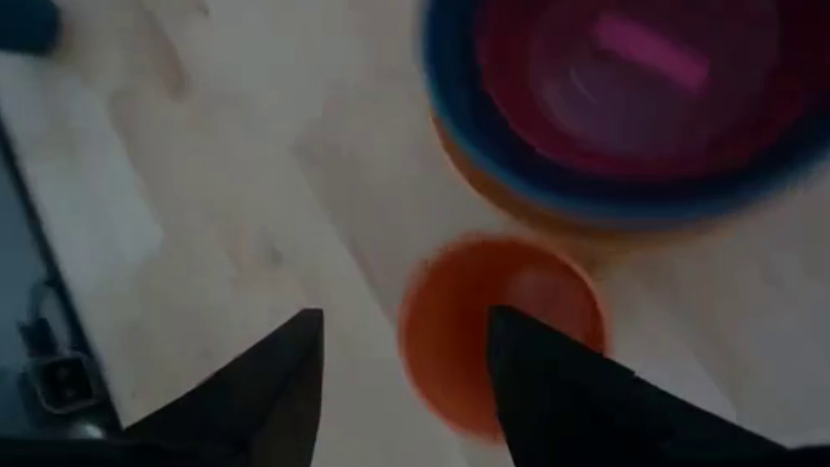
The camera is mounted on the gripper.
Operator: tcp to the orange cup at column 512, row 280 along the approach axis, how far
a. 49 cm
b. 28 cm
c. 17 cm
d. 10 cm
Robot: c.
Operator: hmm, the orange cup at column 512, row 280... left of my hand or right?
a. right
b. left
Robot: a.
